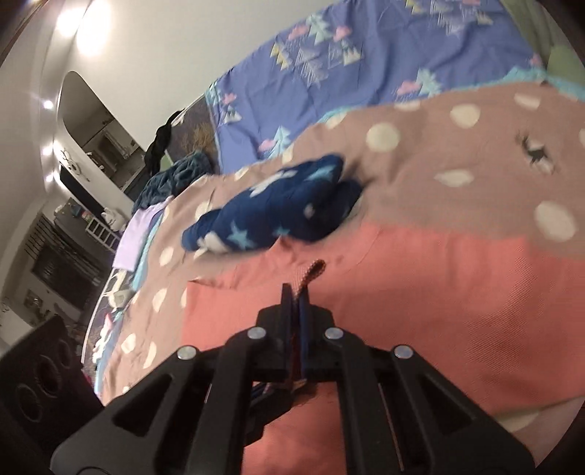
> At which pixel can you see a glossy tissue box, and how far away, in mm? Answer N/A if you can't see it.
N/A
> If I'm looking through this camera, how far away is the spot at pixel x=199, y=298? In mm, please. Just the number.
336
